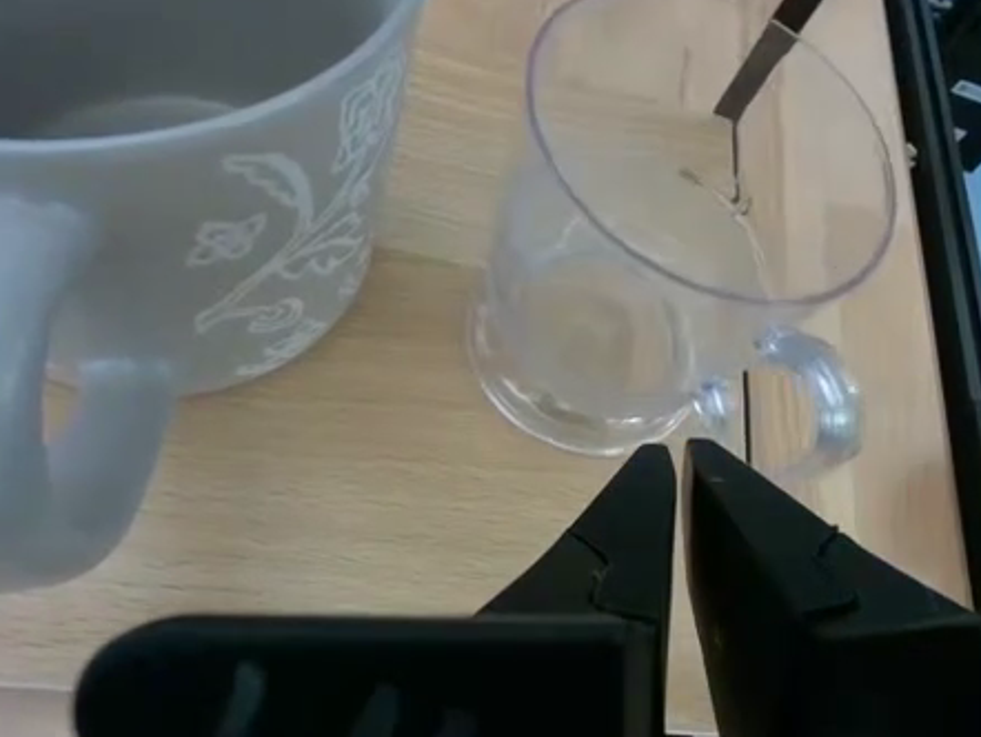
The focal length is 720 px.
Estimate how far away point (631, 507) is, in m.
0.08
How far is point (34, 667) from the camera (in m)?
0.13
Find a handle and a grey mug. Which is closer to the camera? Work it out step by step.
Handle: pixel (7, 511), depth ~ 7.3 cm
Grey mug: pixel (140, 94), depth ~ 18.4 cm
Compare the depths: 7.3 < 18.4
Closer: handle
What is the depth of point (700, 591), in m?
0.09
